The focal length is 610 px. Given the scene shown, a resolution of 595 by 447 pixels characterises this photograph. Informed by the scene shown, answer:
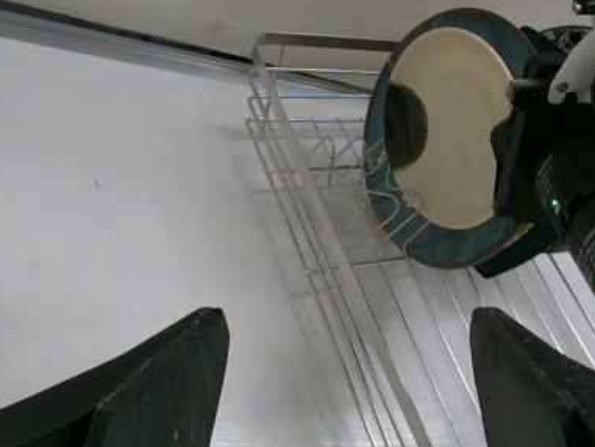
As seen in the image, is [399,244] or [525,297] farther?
[525,297]

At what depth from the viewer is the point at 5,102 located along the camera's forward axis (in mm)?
535

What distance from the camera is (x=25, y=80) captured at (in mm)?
555

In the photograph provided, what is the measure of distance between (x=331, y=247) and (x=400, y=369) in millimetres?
116

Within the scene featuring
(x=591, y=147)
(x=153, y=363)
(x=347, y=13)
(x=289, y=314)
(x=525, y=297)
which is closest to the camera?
(x=153, y=363)

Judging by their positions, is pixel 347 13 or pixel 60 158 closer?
pixel 60 158

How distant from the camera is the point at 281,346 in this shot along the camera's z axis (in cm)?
47.8

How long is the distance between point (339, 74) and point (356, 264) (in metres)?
0.24

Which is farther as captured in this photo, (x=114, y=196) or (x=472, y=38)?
(x=114, y=196)

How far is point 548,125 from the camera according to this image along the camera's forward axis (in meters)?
0.31

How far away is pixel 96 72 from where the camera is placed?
1.928 ft

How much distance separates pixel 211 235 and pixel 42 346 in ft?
0.51

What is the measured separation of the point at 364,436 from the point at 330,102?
0.37m

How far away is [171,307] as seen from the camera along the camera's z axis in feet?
1.54

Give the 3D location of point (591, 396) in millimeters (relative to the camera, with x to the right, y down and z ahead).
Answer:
(42, 25, 82)

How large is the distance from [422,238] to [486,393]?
407 millimetres

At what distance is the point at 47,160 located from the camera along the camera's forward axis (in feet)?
1.69

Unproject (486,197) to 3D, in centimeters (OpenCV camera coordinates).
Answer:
(14.7, -2.0, 46.4)

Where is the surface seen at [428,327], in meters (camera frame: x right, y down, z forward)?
(0.118, 0.093, 0.536)

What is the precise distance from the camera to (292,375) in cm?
46.5

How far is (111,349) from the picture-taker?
0.44 metres

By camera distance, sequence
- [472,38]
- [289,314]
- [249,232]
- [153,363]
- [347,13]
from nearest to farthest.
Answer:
1. [153,363]
2. [472,38]
3. [289,314]
4. [249,232]
5. [347,13]

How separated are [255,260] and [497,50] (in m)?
0.25
